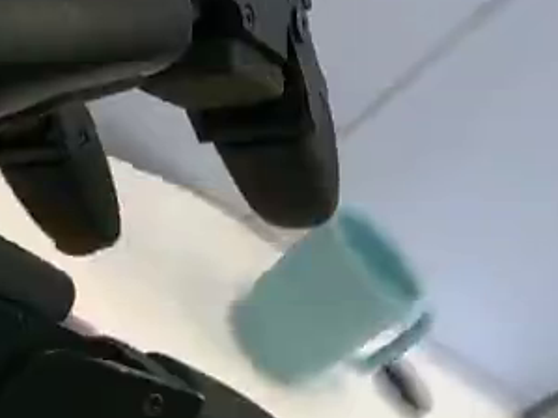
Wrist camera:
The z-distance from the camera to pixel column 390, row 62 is 48.5 cm.
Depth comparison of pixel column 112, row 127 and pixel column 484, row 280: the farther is pixel column 484, row 280.
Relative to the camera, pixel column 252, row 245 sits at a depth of 55.7 cm.
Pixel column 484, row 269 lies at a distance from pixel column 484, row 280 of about 1.4 cm.
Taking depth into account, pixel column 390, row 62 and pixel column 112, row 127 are 18.8 cm apart.
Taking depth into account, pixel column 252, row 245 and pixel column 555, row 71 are 23.6 cm apart.
